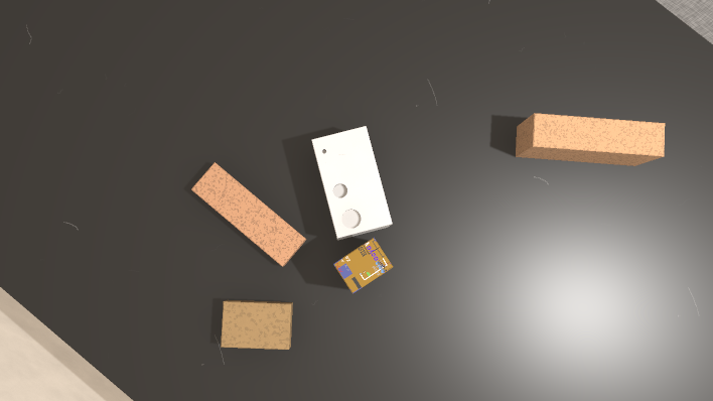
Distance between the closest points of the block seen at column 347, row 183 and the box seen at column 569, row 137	15.4 cm
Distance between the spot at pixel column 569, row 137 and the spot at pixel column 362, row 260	24.0 cm
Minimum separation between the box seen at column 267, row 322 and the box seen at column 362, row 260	5.8 cm
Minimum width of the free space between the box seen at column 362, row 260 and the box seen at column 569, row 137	18.2 cm
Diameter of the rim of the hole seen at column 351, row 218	1.9 cm
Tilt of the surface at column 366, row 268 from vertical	90°
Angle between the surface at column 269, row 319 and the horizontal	0°
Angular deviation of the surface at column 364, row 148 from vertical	90°
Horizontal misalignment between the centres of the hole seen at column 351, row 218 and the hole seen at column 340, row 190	2.9 cm
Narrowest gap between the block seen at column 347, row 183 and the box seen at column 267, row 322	8.0 cm
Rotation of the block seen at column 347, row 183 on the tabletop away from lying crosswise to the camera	75°
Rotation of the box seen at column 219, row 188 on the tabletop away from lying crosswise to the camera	40°
